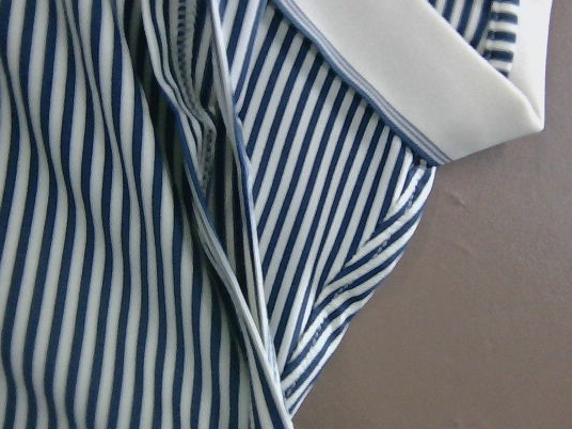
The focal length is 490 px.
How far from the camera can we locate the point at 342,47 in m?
0.176

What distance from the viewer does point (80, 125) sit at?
0.504 feet

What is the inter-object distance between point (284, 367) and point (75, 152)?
0.102 m

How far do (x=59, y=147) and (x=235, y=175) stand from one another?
56 millimetres

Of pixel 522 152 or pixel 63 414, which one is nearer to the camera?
pixel 63 414

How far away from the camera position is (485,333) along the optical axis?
0.662 feet

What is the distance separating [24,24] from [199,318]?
106mm

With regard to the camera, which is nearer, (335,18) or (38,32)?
(38,32)

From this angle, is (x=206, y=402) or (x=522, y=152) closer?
(x=206, y=402)

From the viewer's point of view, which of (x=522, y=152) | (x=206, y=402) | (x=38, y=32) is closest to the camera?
(x=38, y=32)

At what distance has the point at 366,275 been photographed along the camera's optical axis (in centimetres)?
18.4

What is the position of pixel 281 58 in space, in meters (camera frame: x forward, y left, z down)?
(0.174, 0.002, -0.055)

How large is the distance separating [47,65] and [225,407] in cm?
12.5

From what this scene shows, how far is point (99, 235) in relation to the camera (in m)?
0.161

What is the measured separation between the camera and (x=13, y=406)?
161 mm

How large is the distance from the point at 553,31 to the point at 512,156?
52 millimetres

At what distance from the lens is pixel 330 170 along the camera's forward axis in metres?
0.180

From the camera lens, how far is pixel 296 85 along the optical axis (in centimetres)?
17.5

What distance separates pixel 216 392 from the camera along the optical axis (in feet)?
0.550

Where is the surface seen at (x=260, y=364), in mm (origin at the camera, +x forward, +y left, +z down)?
(159, 8, 48)

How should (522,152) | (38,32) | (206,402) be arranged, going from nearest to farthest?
(38,32)
(206,402)
(522,152)

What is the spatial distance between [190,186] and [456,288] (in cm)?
11.2

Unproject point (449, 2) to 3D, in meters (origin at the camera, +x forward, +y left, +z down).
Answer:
(0.181, -0.060, -0.077)
